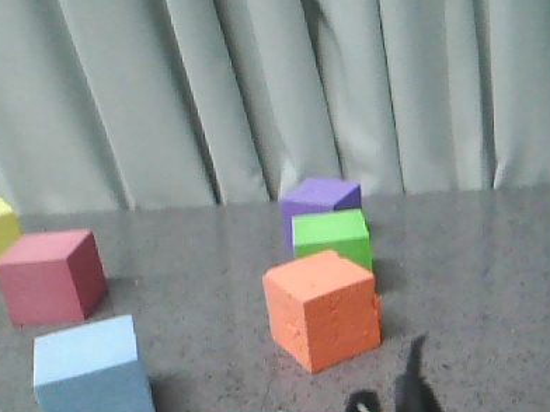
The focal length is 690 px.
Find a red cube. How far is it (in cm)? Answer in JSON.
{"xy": [49, 275], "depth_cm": 56.4}
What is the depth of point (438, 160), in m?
0.796
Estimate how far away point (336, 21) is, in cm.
73.4
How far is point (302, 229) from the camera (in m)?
0.576
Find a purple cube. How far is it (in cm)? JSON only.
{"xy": [317, 195], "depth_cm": 65.0}
